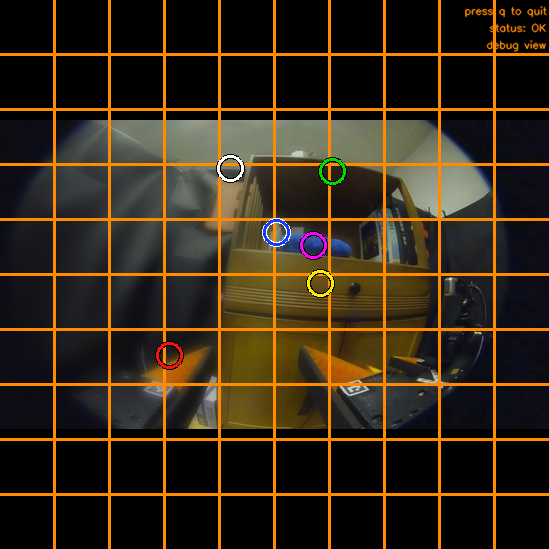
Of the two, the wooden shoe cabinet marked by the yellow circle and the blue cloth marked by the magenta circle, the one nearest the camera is the wooden shoe cabinet.
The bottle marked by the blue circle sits 582 millimetres from the camera.
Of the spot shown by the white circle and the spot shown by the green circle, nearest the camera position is the spot shown by the green circle.
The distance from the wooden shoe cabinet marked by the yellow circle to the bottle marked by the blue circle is 332 millimetres.
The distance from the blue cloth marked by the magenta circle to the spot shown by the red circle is 739 millimetres.
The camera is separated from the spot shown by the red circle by 549 millimetres.
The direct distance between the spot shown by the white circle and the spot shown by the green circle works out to 624 millimetres.
